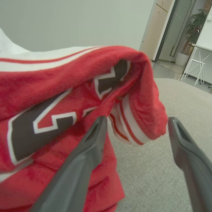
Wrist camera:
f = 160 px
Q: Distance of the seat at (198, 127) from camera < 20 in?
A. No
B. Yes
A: B
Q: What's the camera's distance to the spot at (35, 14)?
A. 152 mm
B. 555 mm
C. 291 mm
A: B
